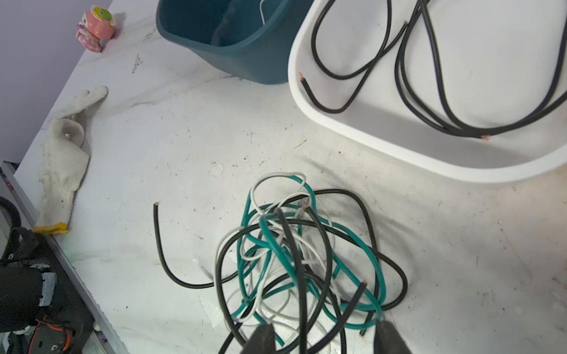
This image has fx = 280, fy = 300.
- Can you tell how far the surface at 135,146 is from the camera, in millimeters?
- 365 mm
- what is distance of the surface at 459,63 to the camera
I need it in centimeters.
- 18.3 cm
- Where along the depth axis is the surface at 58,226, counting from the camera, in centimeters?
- 38.2 cm
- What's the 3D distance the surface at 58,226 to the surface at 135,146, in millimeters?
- 133 mm
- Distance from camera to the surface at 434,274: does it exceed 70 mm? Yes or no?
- yes
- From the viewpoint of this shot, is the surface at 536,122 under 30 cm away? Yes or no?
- yes
